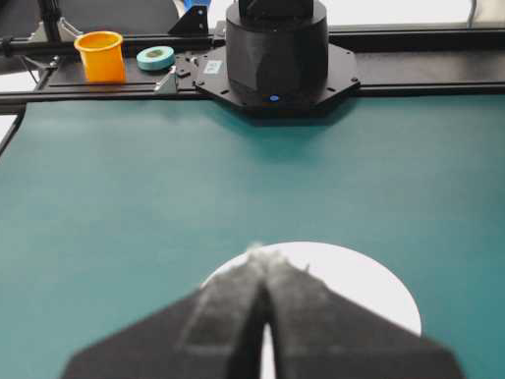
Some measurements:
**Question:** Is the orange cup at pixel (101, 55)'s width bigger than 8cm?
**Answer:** No

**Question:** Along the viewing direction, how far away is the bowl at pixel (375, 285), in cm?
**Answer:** Roughly 45.9cm from the viewpoint.

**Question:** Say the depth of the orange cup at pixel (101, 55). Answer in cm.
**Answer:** It's 81.7cm away.

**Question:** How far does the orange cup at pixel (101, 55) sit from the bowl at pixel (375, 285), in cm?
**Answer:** Looks like 53.7cm.

